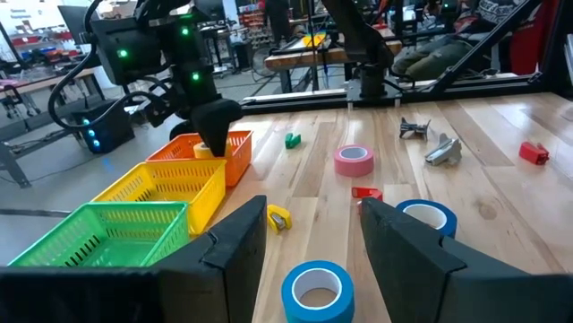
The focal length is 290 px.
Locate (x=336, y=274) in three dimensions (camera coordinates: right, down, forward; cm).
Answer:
(4.2, 9.7, 25.6)

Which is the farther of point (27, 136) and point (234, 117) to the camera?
point (27, 136)

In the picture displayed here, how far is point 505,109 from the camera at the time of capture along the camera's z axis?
0.576 m

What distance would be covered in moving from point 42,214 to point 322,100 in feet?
8.225

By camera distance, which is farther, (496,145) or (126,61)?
(496,145)

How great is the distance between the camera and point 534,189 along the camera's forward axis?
0.352m

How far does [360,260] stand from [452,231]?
94 millimetres

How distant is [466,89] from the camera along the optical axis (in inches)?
25.95

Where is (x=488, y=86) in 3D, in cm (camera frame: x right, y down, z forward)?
(45.6, -17.7, 65.5)

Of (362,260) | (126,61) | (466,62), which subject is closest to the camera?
(362,260)

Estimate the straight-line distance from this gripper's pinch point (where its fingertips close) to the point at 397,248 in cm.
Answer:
3.7

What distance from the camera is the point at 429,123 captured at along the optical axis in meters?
0.540

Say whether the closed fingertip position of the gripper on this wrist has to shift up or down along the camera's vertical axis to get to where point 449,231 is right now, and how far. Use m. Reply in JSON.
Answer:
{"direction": "down", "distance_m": 0.046}

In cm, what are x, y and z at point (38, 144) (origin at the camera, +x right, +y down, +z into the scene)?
(-256.8, -20.6, 293.9)

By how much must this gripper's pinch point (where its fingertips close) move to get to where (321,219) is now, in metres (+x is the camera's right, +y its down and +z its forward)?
(0.032, 0.050, 0.255)

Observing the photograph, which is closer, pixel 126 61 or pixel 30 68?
pixel 126 61

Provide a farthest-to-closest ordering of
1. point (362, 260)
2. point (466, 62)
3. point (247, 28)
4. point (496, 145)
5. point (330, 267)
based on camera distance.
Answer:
point (247, 28), point (466, 62), point (496, 145), point (362, 260), point (330, 267)

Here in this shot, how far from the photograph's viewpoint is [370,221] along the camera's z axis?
0.095m

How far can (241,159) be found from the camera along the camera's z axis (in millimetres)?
477

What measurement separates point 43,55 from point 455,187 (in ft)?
13.813

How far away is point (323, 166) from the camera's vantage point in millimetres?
481

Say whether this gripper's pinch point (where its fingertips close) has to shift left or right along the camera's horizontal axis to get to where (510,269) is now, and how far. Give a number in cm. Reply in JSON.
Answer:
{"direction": "right", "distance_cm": 3.5}

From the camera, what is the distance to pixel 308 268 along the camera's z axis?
0.265 meters

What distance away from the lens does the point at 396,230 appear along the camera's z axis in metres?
0.078

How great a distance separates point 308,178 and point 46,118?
3.555 meters

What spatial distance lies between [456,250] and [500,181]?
1.277 feet

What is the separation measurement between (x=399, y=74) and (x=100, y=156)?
3361 millimetres
